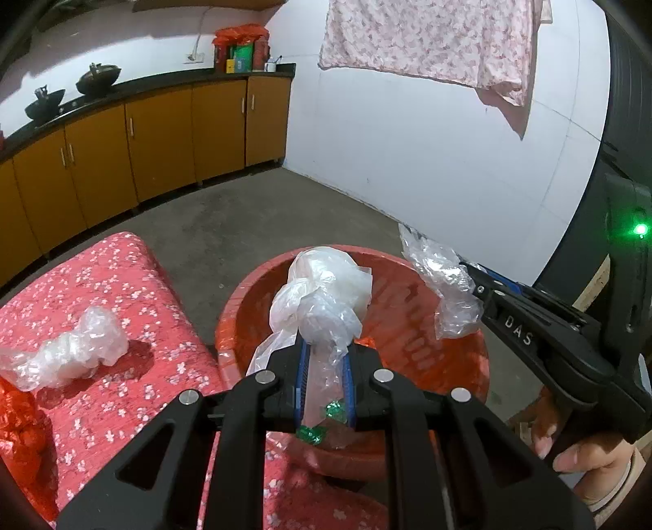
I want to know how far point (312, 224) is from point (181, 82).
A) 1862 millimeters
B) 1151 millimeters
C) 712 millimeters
B) 1151 millimeters

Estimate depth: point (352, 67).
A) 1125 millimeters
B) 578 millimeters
A) 1125 millimeters

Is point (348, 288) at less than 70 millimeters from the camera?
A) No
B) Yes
A) No

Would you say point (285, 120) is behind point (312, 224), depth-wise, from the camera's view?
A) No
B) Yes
B) Yes

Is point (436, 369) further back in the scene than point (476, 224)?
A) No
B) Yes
A) No

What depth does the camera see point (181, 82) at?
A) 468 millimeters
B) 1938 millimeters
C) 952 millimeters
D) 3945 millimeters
C) 952 millimeters

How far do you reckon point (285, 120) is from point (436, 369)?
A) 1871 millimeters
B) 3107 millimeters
A) 1871 millimeters

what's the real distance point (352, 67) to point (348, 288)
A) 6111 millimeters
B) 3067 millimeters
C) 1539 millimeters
C) 1539 millimeters

